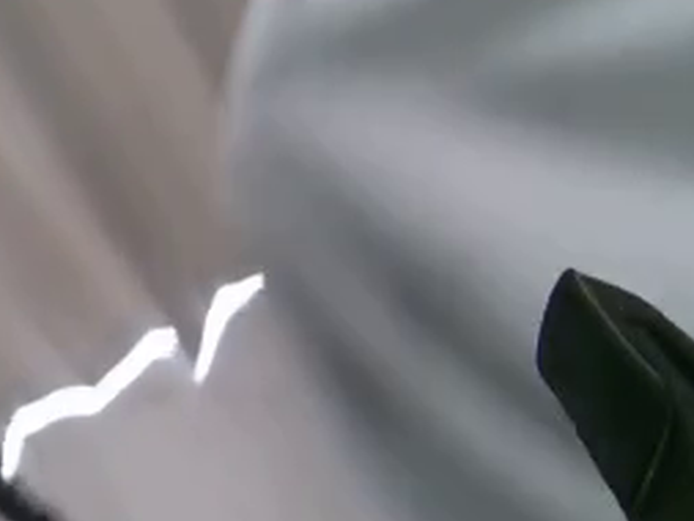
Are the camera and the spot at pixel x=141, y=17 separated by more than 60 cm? Yep
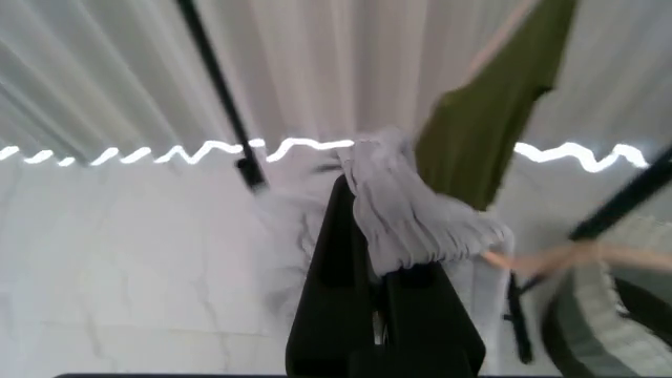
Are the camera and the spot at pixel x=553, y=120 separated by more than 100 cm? Yep
